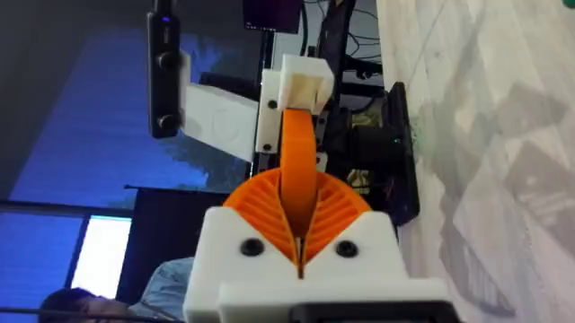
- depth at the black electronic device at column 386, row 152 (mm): 429
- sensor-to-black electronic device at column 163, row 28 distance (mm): 306
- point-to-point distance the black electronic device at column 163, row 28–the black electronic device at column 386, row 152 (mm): 295
